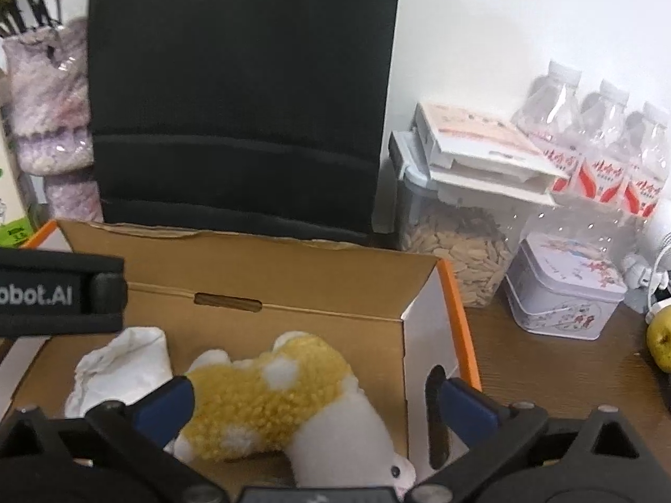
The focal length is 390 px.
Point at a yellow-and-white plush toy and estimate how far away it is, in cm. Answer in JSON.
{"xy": [298, 401], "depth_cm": 19.5}
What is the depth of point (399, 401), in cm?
26.0
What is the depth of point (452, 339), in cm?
22.2
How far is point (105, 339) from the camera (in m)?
0.278
